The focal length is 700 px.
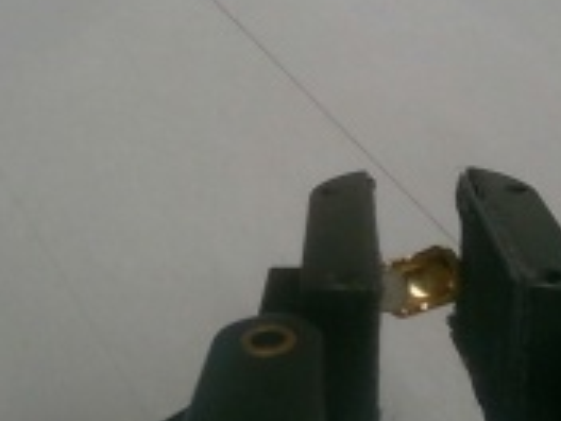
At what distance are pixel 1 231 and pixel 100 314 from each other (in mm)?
47

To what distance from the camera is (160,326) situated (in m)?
0.20

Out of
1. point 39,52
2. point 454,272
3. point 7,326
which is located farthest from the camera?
point 39,52

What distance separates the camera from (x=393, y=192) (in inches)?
7.77

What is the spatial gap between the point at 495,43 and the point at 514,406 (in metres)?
0.16

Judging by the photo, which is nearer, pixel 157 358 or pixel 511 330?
pixel 511 330

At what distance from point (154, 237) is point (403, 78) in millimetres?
90

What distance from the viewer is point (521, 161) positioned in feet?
0.63

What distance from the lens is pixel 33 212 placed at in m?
0.22

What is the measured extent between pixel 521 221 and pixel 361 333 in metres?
0.03

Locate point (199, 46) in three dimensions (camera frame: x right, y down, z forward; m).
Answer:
(-0.027, -0.056, 0.239)

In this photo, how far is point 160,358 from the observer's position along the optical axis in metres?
0.19

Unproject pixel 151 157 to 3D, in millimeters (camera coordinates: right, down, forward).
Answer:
(-40, -17, 222)

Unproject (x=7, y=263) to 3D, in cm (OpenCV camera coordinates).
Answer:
(-8.1, 1.6, 21.7)

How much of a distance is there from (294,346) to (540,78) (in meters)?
0.16

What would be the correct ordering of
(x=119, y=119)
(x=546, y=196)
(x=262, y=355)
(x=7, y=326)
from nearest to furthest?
(x=262, y=355) → (x=546, y=196) → (x=7, y=326) → (x=119, y=119)

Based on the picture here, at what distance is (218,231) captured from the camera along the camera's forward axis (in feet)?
0.67

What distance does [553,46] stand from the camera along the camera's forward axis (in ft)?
0.68

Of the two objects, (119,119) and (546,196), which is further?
(119,119)

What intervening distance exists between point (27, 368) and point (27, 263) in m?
0.03

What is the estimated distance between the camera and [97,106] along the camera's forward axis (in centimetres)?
23.7

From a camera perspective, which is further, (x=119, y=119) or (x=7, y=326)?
(x=119, y=119)

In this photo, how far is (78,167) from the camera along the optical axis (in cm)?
22.7
